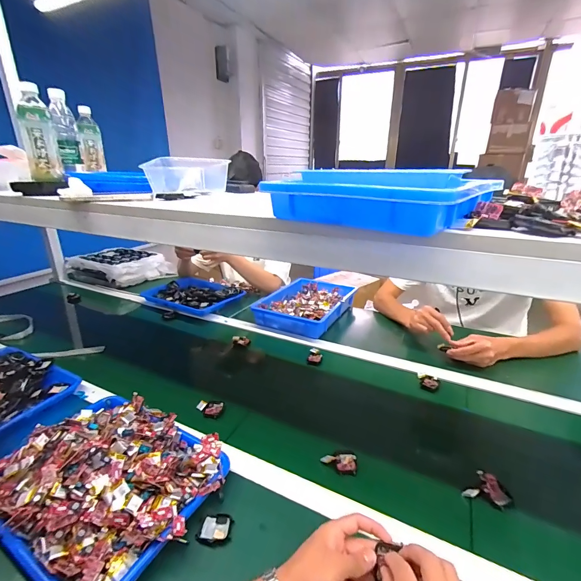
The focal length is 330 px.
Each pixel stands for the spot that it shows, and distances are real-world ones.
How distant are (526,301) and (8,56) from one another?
5.879ft

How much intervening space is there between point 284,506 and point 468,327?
2.790 ft

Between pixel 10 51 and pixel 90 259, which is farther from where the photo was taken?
pixel 90 259

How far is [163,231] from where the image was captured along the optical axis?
0.545 metres

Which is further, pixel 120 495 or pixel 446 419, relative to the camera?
pixel 446 419

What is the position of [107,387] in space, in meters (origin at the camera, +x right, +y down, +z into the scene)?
(-0.444, 0.237, 0.802)

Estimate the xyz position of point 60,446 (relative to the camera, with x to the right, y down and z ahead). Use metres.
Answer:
(-0.345, 0.234, 0.495)

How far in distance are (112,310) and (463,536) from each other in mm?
1349

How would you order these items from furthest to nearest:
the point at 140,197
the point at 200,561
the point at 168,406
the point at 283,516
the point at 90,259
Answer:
the point at 90,259 > the point at 168,406 > the point at 140,197 > the point at 283,516 > the point at 200,561

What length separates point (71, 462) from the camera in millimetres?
469

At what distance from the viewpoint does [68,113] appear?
0.765 meters

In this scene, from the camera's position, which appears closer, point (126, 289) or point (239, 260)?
point (239, 260)

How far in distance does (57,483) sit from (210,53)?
2.771 metres

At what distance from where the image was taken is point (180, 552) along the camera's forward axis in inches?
16.74

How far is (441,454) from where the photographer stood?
2.263ft

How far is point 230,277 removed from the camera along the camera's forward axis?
138.5cm

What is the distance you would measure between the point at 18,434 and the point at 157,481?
342 mm

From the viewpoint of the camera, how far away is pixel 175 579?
41.3 centimetres

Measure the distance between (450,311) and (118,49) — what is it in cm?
160.4

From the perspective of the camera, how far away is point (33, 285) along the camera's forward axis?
1.468m

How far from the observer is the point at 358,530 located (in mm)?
399

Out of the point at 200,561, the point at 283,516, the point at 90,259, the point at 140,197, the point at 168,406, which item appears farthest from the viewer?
the point at 90,259

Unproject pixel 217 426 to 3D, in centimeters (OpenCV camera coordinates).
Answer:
(-14.4, 26.7, 64.9)
